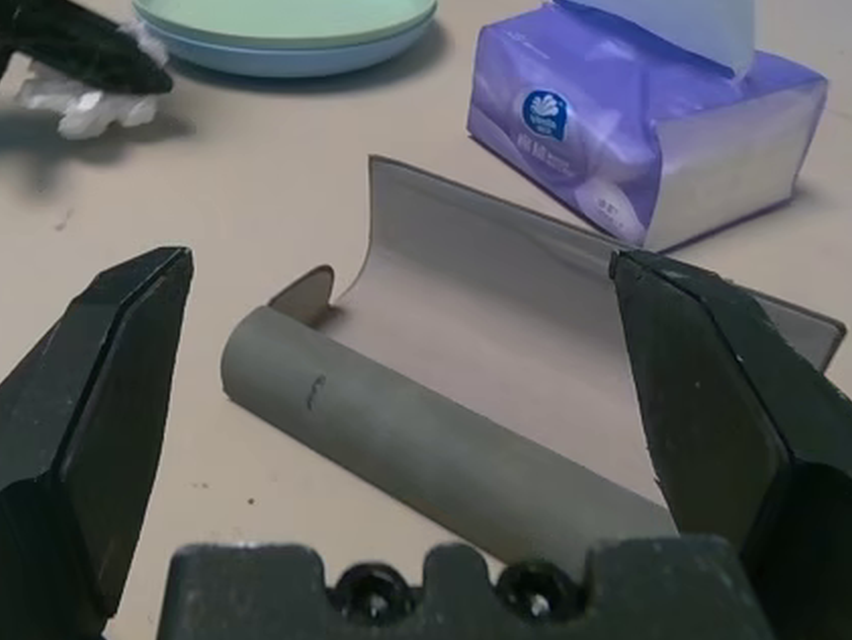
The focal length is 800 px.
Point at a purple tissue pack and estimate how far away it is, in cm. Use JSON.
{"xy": [664, 144], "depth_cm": 29.7}
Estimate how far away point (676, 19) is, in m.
0.315
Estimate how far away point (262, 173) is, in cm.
36.4
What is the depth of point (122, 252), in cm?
31.0
